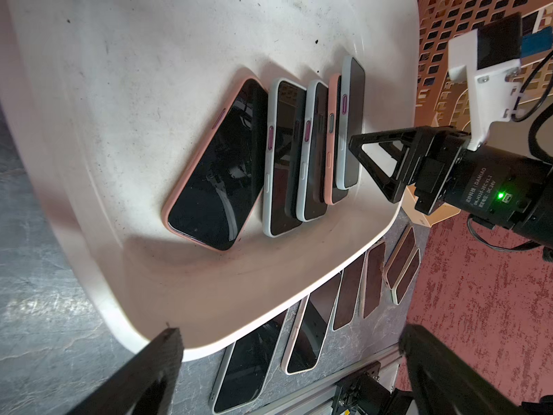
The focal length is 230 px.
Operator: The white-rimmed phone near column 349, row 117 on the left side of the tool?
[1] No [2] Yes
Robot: 1
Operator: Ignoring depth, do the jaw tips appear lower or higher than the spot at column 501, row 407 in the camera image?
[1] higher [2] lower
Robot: 1
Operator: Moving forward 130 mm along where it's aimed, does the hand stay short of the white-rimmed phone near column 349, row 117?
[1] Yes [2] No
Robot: 1
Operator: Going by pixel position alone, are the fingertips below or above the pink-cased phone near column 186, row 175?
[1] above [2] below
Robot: 2
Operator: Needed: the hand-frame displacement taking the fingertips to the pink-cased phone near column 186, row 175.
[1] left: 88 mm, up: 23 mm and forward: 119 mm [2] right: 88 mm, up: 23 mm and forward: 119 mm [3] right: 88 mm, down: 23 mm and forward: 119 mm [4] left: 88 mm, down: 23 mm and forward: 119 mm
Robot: 1
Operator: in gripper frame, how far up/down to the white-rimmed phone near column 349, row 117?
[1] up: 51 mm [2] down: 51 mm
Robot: 1
